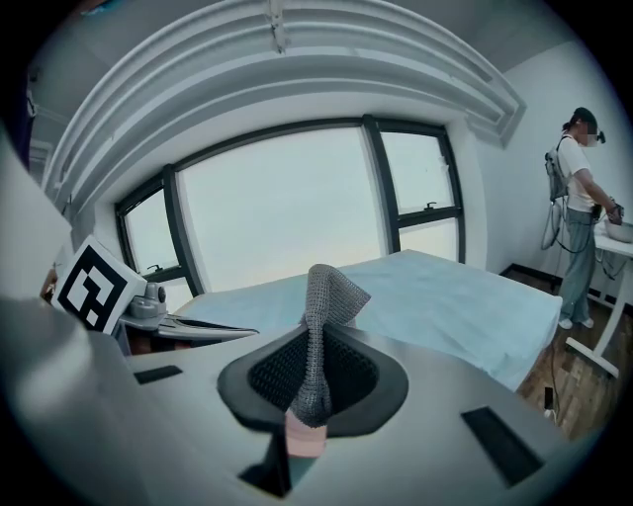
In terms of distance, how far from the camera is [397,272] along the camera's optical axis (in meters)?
0.590

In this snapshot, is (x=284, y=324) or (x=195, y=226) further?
(x=195, y=226)

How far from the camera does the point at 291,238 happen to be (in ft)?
3.731

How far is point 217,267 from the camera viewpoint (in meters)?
1.122

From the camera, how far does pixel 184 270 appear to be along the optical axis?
0.993 m

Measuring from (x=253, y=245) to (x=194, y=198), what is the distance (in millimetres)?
670

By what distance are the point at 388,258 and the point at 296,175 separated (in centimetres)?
87.4

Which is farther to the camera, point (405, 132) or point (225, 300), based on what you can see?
point (405, 132)

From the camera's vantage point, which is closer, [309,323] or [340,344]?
[340,344]

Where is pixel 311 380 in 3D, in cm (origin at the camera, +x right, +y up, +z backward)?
(-0.3, -9.2, -8.6)

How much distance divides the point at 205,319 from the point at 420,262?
974 millimetres

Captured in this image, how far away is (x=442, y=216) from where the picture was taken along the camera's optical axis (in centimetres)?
115.6

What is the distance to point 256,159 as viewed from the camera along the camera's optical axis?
39.65 inches

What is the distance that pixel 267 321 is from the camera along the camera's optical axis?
0.439 m

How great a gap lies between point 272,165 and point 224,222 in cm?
58.7

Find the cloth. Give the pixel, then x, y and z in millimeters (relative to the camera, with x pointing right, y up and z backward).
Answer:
(324, 296), at (7, -34, -108)

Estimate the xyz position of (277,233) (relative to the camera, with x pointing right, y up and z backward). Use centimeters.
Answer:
(-28.9, 13.6, -112.1)

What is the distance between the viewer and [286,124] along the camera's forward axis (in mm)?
921
